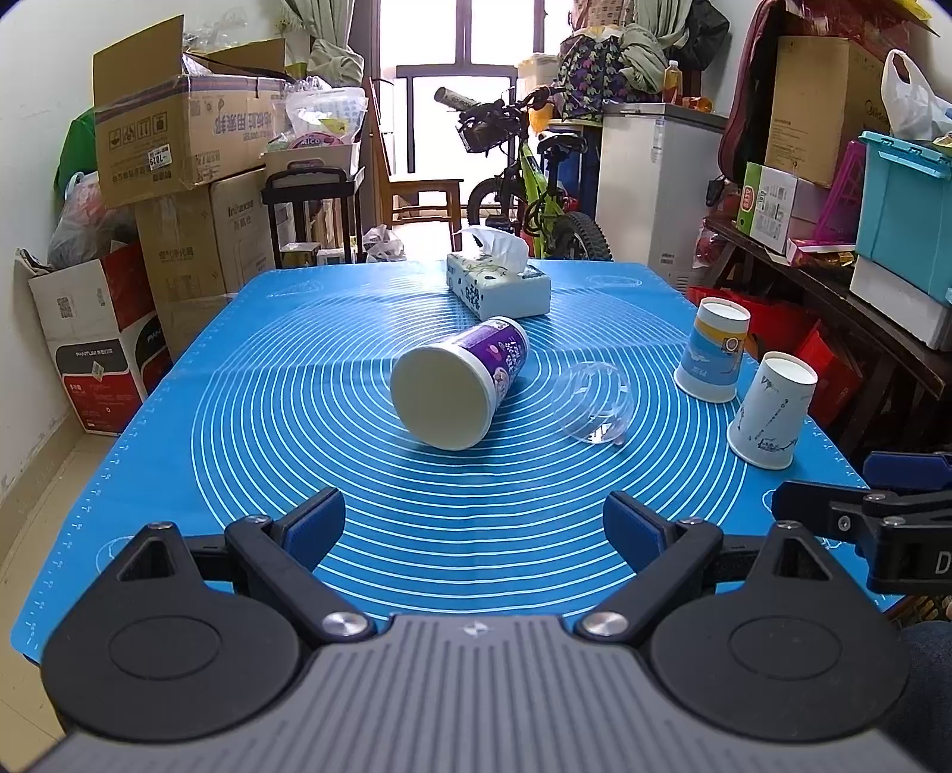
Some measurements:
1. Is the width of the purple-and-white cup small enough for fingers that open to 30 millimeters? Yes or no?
No
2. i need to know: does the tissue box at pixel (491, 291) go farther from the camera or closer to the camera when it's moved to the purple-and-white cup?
Closer
